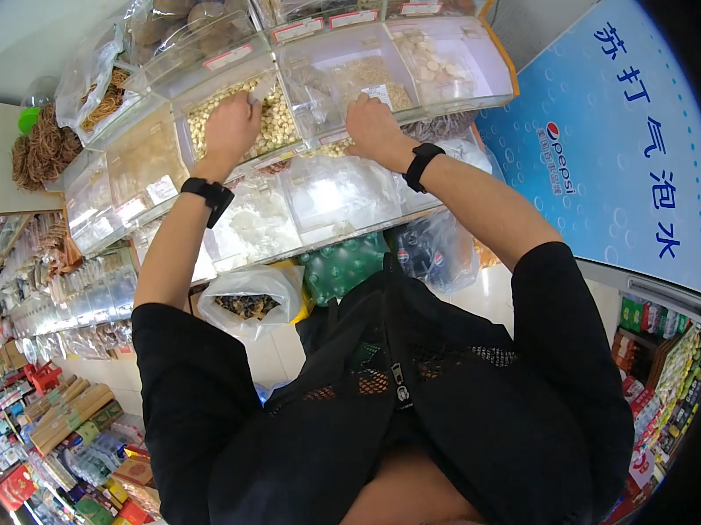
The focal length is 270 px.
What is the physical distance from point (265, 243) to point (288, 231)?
7.8cm

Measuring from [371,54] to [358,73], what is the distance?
0.090 metres

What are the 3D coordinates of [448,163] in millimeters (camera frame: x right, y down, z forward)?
(117, -113, 285)

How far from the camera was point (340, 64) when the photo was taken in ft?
1.482

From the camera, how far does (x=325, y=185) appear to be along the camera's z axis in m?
0.739

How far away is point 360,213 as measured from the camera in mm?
756

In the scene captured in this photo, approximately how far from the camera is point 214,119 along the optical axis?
0.329m

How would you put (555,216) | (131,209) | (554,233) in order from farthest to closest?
1. (555,216)
2. (131,209)
3. (554,233)

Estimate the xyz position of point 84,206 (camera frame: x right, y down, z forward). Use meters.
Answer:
(-0.699, -0.150, 0.440)

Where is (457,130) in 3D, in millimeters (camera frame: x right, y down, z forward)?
(297, -346, 619)

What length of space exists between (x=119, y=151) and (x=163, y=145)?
114mm

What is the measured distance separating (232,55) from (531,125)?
33.39 inches

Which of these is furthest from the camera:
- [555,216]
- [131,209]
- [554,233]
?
[555,216]

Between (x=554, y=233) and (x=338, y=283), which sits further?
(x=338, y=283)

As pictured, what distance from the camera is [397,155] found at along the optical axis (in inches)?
13.13

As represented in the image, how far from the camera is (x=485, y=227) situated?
0.872 ft

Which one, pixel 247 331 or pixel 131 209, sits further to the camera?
pixel 247 331

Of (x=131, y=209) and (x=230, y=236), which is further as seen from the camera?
(x=230, y=236)

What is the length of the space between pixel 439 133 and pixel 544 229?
508 millimetres

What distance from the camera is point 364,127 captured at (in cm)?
36.3

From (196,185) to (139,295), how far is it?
6.42 inches

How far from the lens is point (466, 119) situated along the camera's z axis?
2.002 feet

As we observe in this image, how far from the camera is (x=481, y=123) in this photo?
3.066ft
